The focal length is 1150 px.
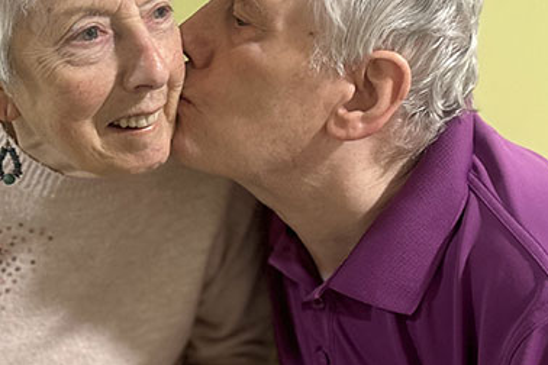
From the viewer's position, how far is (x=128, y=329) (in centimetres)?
140

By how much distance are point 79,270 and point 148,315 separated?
0.36 feet

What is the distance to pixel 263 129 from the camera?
121cm

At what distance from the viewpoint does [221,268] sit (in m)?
1.44

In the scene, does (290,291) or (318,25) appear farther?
(290,291)

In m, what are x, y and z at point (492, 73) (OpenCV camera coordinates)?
(0.28, -0.14, 1.51)

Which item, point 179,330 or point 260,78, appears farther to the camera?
point 179,330

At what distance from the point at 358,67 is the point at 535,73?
41cm

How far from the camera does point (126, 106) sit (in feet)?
3.72

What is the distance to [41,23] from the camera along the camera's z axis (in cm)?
107

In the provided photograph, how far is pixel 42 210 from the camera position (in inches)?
51.6

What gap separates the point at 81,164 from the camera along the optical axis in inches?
46.1

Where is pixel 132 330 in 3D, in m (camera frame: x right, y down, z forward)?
(-0.17, 0.18, 1.40)

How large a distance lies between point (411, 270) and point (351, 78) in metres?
0.21

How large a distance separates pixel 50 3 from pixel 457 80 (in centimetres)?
44

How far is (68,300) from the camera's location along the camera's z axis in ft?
4.47

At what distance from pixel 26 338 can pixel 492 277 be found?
1.82 ft

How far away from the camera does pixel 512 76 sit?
1.51 m

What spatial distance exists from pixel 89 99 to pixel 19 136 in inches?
6.9

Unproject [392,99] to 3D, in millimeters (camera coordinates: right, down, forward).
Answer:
(121, -86, 1188)
